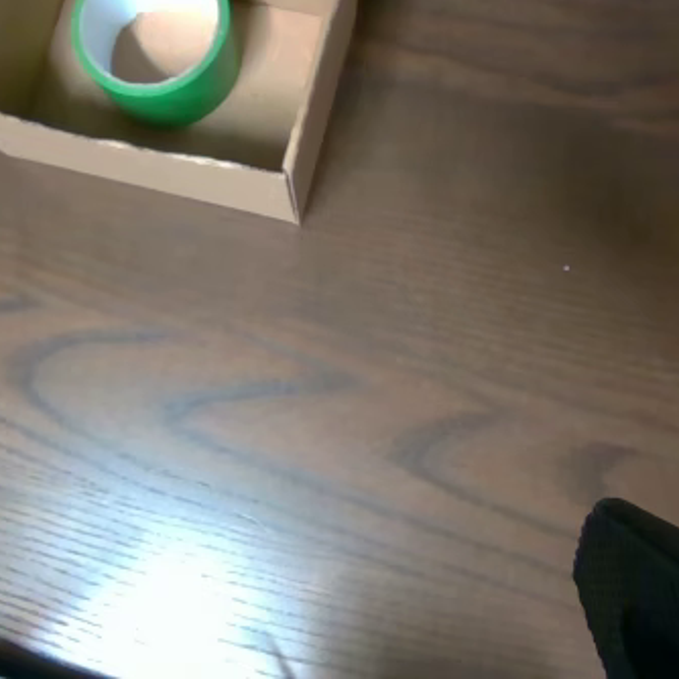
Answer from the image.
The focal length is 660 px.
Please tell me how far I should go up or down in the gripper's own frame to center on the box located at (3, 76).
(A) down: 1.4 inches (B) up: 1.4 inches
(B) up: 1.4 inches
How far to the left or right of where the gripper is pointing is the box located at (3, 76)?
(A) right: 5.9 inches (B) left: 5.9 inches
(B) left: 5.9 inches
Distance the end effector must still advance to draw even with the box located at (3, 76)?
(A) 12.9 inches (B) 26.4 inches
(A) 12.9 inches
